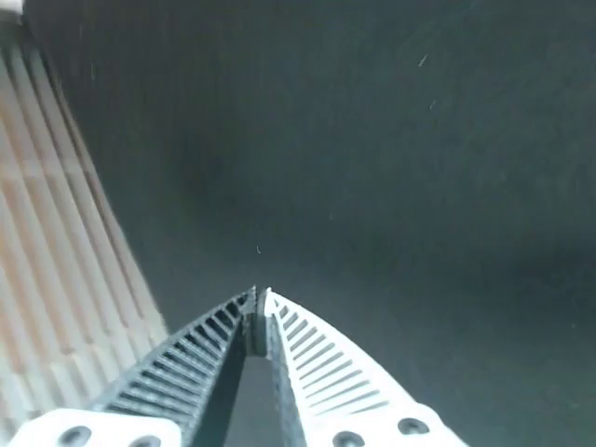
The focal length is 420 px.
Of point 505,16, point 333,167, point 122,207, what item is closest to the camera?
point 505,16

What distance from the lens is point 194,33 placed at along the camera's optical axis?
1.249ft

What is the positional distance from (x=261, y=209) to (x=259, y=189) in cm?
2.0

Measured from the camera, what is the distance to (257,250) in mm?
417

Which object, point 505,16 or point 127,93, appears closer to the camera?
point 505,16

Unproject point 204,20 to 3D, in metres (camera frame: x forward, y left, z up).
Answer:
(0.371, 0.082, 0.178)

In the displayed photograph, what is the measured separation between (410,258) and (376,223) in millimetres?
38

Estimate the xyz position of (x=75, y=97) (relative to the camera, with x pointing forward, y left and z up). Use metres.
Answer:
(0.496, 0.261, 0.148)

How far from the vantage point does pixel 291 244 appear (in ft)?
1.287

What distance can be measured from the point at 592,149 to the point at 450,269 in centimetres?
12.0

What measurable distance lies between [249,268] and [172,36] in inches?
9.19

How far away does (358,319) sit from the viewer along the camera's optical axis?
1.235 feet

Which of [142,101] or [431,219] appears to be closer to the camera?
[431,219]

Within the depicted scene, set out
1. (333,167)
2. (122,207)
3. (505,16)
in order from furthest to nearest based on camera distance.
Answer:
(122,207), (333,167), (505,16)

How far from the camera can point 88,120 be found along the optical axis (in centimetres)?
49.8

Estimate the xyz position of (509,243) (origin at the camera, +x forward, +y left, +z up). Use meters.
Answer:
(0.288, -0.144, -0.014)

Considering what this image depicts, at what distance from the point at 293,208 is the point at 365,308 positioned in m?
0.109

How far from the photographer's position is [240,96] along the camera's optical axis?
375mm

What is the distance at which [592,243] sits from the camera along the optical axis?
0.261 meters

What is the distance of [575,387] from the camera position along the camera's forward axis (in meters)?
0.293

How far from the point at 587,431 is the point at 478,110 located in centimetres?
24.0

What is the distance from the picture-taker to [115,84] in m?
0.455
